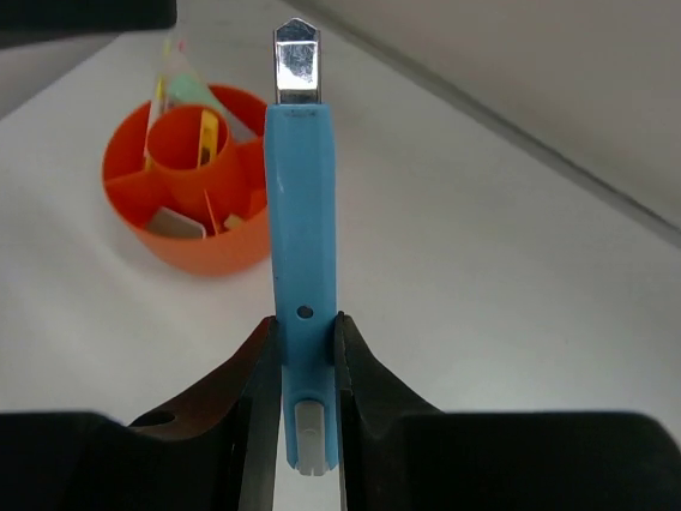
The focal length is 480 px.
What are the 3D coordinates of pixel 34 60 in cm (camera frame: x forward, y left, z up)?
(51.5, 34.0, 21.6)

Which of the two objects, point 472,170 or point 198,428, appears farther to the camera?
point 472,170

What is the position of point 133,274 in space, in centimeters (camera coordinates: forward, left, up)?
(42.5, 18.8, -1.7)

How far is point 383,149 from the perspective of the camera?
48.4cm

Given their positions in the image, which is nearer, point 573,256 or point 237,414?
point 237,414

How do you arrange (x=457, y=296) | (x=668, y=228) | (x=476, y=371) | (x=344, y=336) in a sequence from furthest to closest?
(x=668, y=228) → (x=457, y=296) → (x=476, y=371) → (x=344, y=336)

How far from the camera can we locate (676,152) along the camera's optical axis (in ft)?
1.36

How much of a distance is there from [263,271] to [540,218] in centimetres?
26.4

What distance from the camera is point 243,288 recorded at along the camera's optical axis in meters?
0.42

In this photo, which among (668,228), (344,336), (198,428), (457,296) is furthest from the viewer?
(668,228)

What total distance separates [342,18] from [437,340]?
402mm

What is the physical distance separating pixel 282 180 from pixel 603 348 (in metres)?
0.38

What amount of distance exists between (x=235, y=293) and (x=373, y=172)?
0.18 m

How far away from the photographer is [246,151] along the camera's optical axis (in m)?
0.37

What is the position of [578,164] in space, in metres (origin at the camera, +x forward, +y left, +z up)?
(0.492, -0.244, 0.093)

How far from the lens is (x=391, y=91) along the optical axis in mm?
515

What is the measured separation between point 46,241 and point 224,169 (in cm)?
21.7

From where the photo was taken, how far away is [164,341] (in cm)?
39.9

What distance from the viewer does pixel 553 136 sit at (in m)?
0.49

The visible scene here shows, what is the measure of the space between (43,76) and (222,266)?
35.5 centimetres

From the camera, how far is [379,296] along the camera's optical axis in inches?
16.47

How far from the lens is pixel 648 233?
0.45 m

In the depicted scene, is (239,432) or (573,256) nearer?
(239,432)
